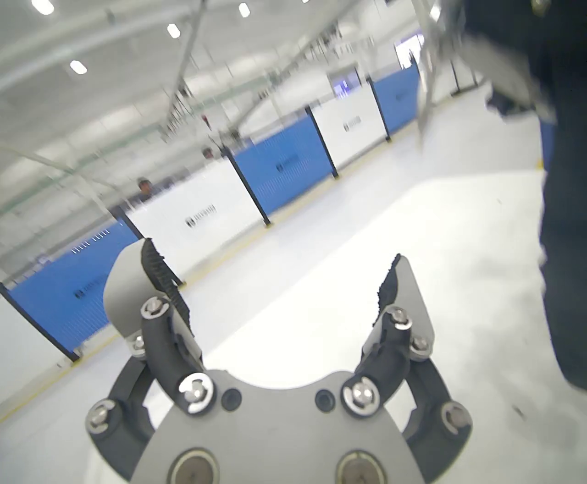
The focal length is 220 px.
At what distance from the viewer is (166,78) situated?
4482 millimetres

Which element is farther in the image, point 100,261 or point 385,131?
point 385,131

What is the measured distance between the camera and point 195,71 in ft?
15.58

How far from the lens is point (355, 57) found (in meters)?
5.28

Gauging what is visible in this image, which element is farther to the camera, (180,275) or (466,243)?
(180,275)

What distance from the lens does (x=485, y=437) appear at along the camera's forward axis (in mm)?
164

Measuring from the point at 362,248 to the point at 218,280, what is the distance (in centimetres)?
214.6

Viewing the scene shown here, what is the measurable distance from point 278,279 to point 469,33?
5.836 ft

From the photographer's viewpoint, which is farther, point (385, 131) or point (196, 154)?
point (196, 154)

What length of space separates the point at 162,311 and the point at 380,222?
1.903 feet

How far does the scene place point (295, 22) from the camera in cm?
493.2

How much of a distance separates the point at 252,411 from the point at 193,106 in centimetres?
638.6

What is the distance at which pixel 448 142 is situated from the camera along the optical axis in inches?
104.21

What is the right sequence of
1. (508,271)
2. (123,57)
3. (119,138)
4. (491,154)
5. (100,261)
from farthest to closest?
(119,138), (123,57), (100,261), (491,154), (508,271)

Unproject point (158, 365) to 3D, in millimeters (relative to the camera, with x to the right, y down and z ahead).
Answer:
(-36, 35, 62)

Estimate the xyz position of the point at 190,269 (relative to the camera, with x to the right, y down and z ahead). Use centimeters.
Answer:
(-117.1, 31.3, 281.4)

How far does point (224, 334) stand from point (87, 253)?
1.94 meters

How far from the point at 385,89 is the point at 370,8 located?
2.93 meters

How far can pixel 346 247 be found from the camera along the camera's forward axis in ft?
1.77

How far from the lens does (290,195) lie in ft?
10.70

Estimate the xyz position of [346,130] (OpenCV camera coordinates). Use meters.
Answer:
(1.082, -1.899, 3.566)

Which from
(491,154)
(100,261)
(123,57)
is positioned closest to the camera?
(491,154)

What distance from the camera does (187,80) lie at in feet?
15.58
